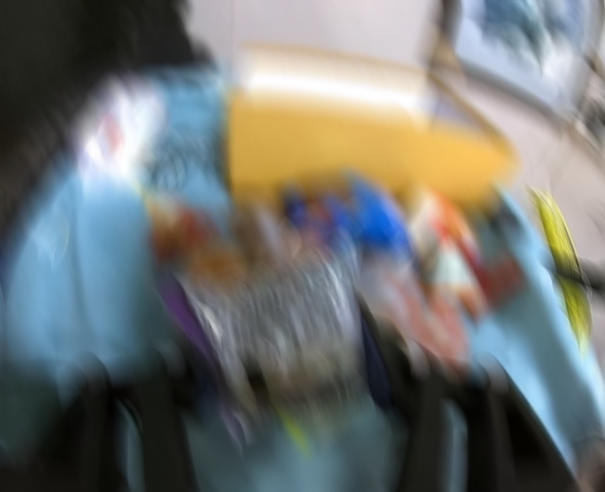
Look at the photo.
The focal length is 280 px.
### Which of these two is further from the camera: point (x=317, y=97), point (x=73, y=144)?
point (x=317, y=97)

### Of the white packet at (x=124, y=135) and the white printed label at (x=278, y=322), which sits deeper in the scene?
the white packet

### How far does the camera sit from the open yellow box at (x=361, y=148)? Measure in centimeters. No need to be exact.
24cm

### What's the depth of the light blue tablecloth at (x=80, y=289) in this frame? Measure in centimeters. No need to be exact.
18cm

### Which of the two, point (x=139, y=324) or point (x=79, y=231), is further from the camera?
point (x=79, y=231)

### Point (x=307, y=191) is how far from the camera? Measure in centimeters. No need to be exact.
23cm

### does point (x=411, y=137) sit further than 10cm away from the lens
yes

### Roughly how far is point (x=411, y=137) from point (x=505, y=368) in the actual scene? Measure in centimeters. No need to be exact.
24cm

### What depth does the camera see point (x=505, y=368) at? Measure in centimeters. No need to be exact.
20cm

